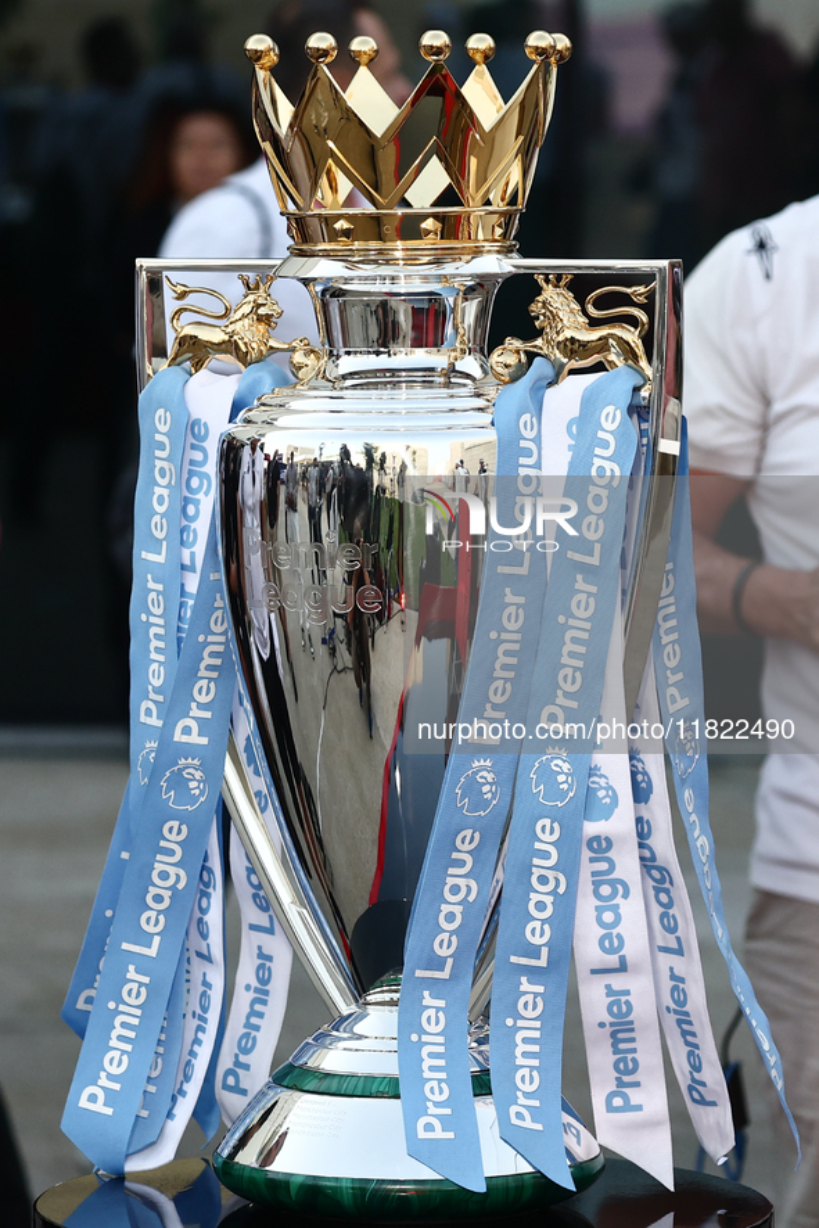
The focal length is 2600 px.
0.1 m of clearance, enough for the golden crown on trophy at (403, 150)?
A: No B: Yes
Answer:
A
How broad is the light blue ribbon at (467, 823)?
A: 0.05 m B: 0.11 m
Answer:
A
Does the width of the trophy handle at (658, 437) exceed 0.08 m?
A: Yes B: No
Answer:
A
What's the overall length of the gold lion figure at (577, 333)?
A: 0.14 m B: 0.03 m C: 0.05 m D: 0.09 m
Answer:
A
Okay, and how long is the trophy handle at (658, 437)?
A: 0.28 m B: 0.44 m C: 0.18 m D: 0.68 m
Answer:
D
